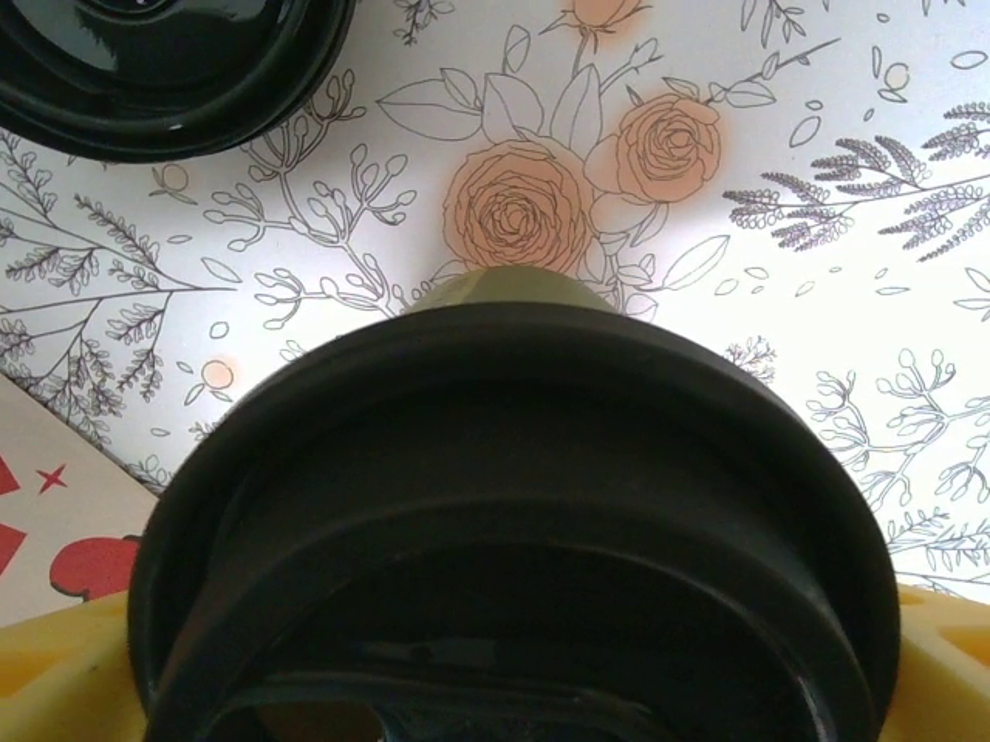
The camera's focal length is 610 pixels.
(1) Does the hand have to go higher or lower in its camera image to point at the black lid at (511, 495)?
A: down
B: up
Solution: B: up
